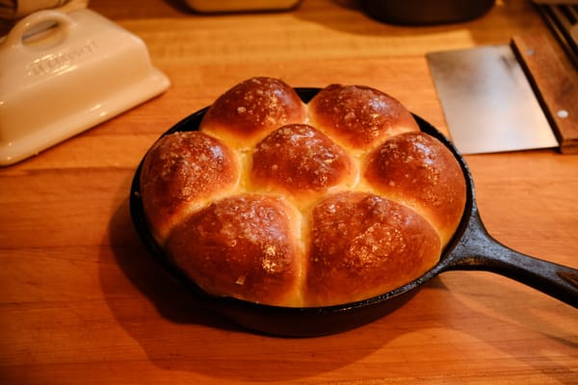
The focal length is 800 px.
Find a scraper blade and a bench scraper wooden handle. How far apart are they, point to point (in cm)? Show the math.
Scraper blade: at (488, 101), depth ~ 66.6 cm
Bench scraper wooden handle: at (550, 88), depth ~ 66.6 cm
Offset in the image plane ~ 5.2 cm
Depth offset = 66.6 - 66.6 = 0.0 cm
Total distance = sqrt(offset in the image plane**2 + depth offset**2) = sqrt(5.2**2 + 0.0**2) = 5.2 cm
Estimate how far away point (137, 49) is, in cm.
65.8
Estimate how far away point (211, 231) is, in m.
0.479
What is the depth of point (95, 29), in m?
0.655
